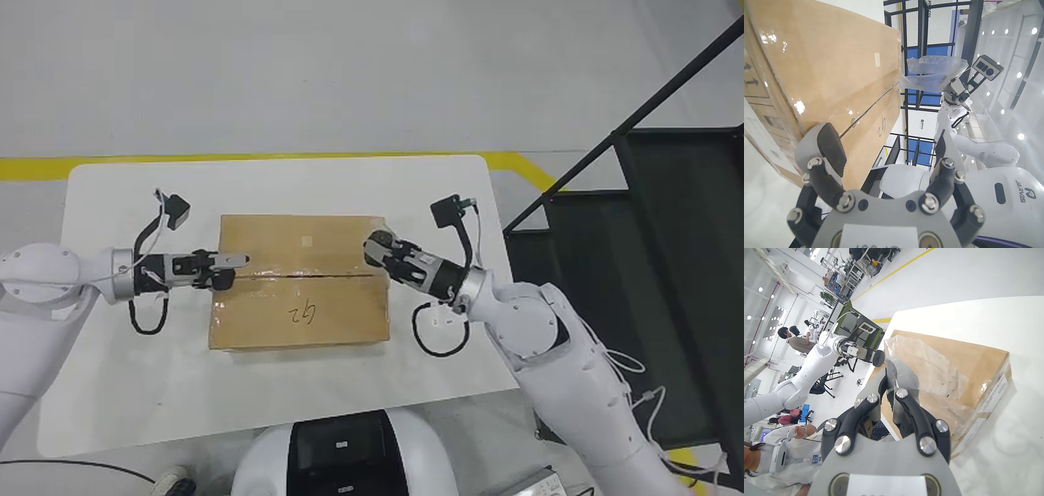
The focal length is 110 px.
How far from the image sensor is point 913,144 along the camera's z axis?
11.407 ft

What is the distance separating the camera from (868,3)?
373mm

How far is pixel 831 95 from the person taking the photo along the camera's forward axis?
0.106m

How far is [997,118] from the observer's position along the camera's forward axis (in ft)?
12.293

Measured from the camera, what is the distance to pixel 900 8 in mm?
2150

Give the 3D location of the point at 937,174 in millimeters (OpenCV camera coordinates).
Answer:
(34, 33, 76)

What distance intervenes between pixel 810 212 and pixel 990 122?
5.401 m

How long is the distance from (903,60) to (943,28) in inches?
39.89

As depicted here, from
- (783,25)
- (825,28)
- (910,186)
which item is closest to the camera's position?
(783,25)

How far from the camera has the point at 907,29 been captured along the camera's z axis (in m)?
2.389

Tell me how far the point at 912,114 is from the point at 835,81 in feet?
11.421

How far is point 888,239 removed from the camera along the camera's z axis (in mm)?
45

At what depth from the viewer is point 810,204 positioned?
2.57 inches

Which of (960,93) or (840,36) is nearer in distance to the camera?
(840,36)

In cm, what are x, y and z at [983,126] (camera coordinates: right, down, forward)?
(349.8, 3.0, 391.2)

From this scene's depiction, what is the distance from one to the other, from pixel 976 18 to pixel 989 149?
737 mm

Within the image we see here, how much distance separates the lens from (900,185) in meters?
0.496

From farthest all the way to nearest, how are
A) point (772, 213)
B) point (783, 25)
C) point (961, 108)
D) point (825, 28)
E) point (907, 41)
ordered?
point (907, 41)
point (961, 108)
point (772, 213)
point (825, 28)
point (783, 25)

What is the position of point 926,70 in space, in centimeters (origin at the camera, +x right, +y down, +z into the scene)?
(9.9, -13.9, 27.7)

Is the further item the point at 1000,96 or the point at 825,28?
the point at 1000,96

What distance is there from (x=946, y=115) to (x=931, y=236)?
446 millimetres

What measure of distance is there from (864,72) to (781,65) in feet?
0.342

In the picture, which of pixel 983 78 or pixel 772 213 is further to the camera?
pixel 983 78
